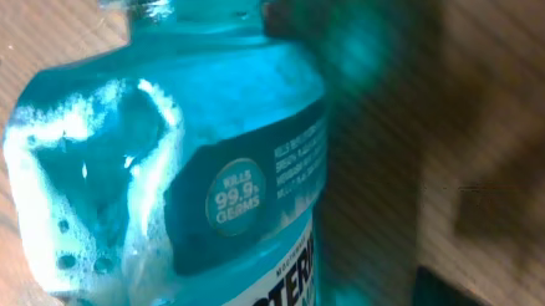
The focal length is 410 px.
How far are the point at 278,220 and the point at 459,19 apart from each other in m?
0.061

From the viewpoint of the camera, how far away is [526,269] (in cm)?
10.6

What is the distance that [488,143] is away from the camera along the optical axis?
99mm

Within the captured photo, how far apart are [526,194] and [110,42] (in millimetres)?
121

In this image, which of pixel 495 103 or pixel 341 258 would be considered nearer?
pixel 495 103

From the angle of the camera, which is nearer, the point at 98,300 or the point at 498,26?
the point at 98,300

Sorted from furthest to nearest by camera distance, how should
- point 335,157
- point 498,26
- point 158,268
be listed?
point 335,157, point 498,26, point 158,268

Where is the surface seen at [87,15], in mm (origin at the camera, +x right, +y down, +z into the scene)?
(-56, -42, 120)

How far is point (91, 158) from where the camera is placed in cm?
5.7

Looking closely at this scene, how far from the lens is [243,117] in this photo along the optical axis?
0.212 feet

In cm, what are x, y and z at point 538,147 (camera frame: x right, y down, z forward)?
(6.1, -0.1, 9.6)

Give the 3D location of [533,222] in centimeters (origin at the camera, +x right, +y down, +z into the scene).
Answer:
(6.4, 1.7, 10.2)

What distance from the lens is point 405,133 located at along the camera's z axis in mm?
104

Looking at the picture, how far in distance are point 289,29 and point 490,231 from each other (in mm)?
73

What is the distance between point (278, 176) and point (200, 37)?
0.091 ft

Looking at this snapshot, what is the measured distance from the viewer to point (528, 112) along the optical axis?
9.4cm

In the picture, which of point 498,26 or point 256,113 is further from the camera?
point 498,26

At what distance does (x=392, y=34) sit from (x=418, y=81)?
1.3cm

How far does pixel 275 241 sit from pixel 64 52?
100mm

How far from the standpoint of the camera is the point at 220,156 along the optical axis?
6.1cm

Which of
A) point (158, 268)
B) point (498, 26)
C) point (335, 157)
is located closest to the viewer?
point (158, 268)

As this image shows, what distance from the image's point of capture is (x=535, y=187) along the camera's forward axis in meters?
0.099

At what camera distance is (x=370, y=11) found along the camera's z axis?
97mm
